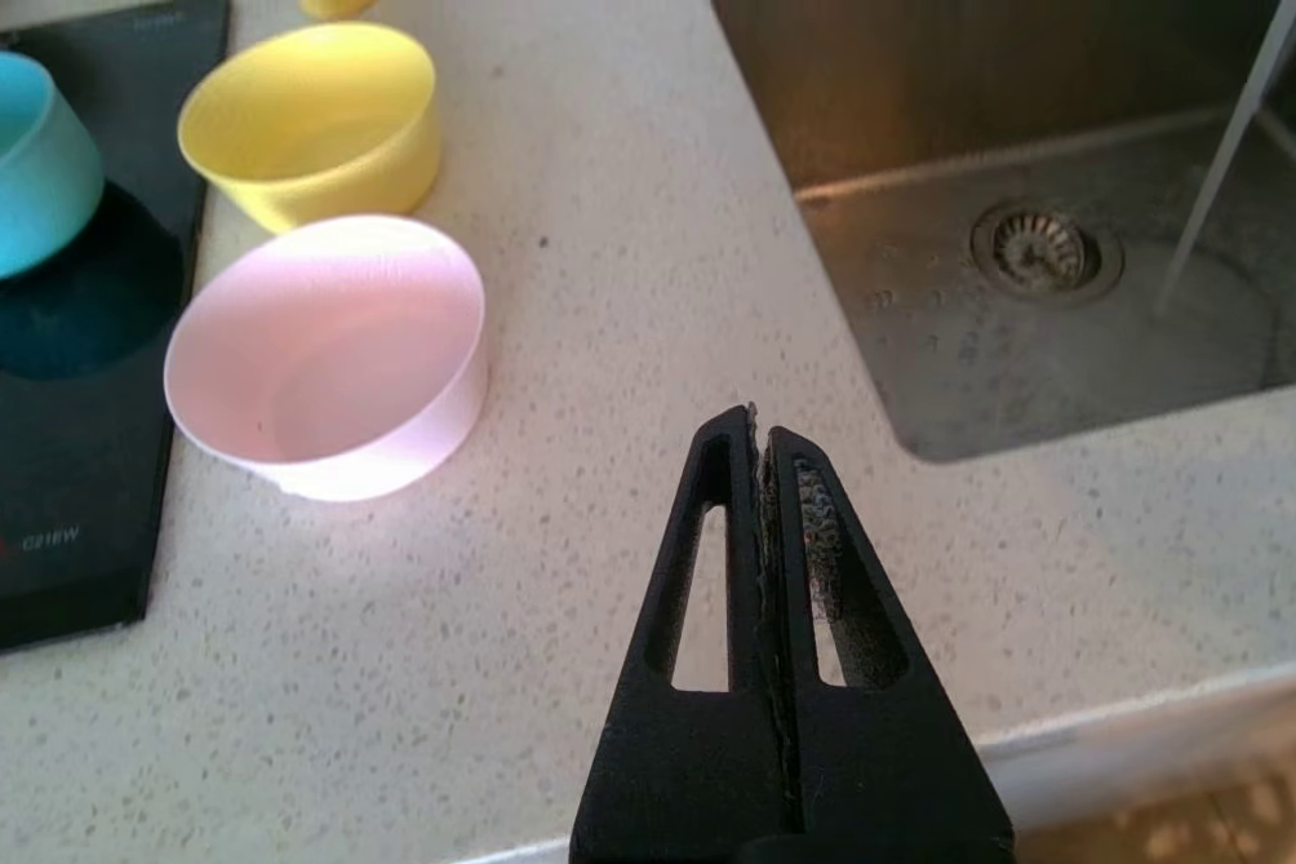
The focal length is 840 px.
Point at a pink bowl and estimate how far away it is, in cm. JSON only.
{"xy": [327, 344], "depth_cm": 37.0}
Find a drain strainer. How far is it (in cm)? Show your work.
Location: (1038, 256)
Edges: (972, 235), (1119, 277)
Span in pixels = sqrt((1119 - 972)**2 + (277 - 235)**2) = 153 px
Real span ~ 11.2 cm
Depth = focal length * real span / span in pixels = 840 * 11.2 / 153 = 61.5 cm
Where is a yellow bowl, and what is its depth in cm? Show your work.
Location: (310, 127)
Edges: (180, 148), (431, 107)
Span in pixels = sqrt((431 - 180)**2 + (148 - 107)**2) = 254 px
Real span ~ 11.8 cm
Depth = focal length * real span / span in pixels = 840 * 11.8 / 254 = 39.0 cm
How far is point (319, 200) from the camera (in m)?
0.372
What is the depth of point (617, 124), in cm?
43.5
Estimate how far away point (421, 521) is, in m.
0.326
